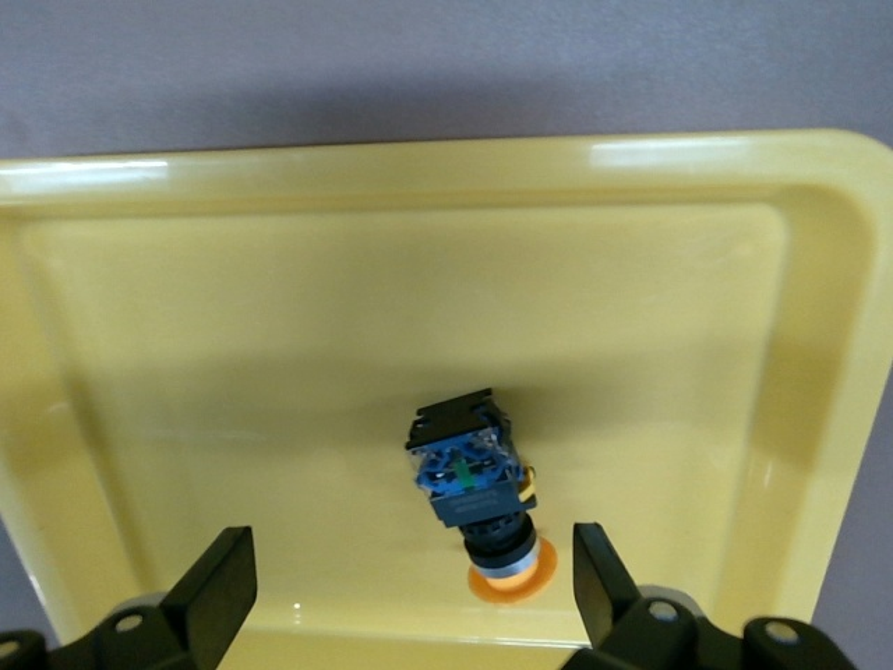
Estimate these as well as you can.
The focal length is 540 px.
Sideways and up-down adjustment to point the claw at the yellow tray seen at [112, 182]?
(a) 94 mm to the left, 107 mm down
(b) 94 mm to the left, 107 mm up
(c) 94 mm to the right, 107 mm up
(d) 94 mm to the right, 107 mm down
(b)
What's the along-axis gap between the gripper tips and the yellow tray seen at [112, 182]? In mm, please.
16 mm
